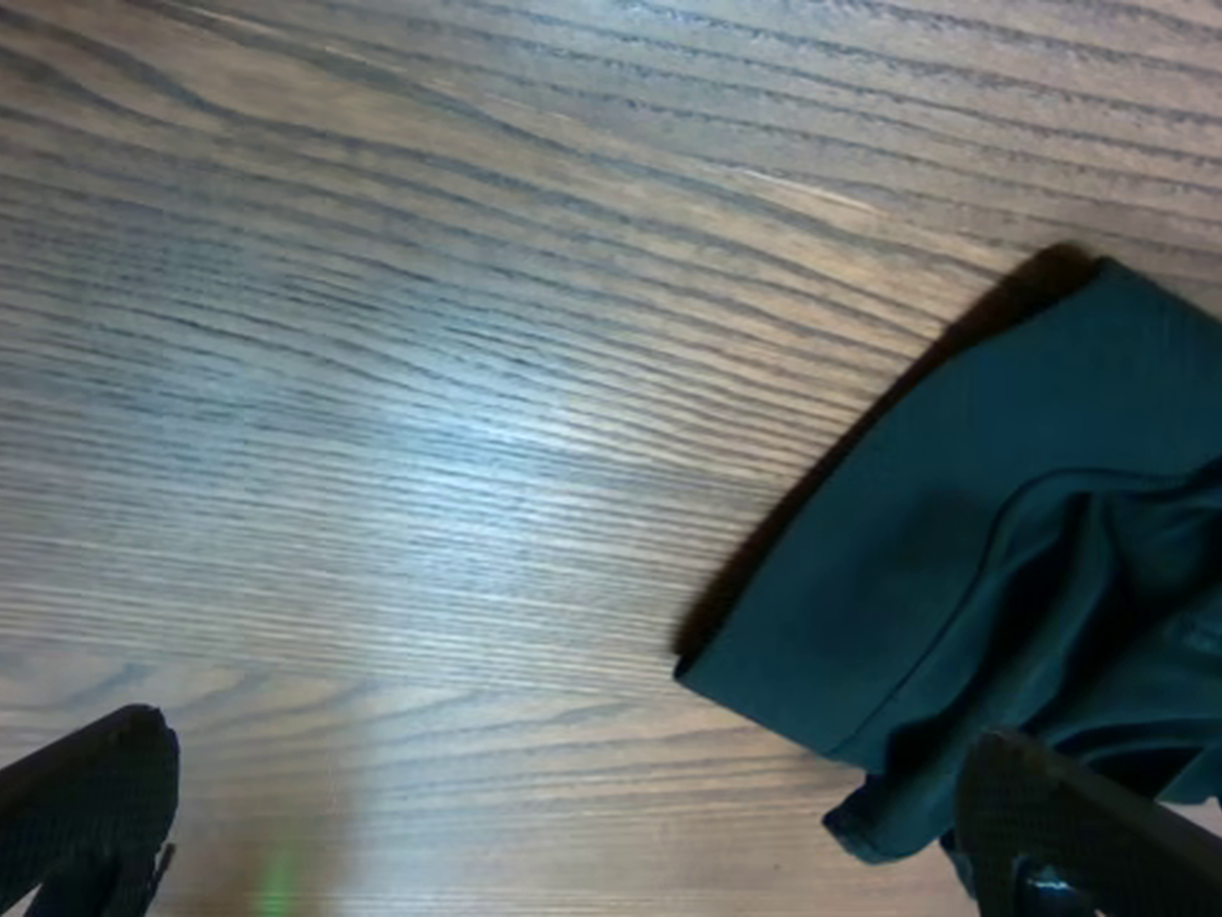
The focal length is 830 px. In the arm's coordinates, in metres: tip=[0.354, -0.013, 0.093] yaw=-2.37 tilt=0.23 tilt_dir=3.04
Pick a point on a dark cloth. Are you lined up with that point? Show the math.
Dark cloth: at (1075, 561)
Spot straight below the gripper: (498, 334)
Gap right in the image ~ 0.151 m
Gap up in the image ~ -0.069 m
Image right, in the arm's axes = (cos(yaw), sin(yaw)) = (cos(-2.37), sin(-2.37)) = (-0.717, -0.697)
Image up, in the arm's axes = (-sin(yaw), cos(yaw)) = (0.697, -0.717)
Move = gap right * image right + gap up * image up = 0.151 * (-0.717, -0.697) + (-0.069) * (0.697, -0.717) = (-0.156, -0.056) m
New position = tip + move = (0.354, -0.013) + (-0.156, -0.056) = (0.198, -0.069) m
Distance to move = sqrt((-0.156)**2 + (-0.056)**2) = 0.166 m
Lined up (within 0.02 m)? 0.166 >= 0.02, so no
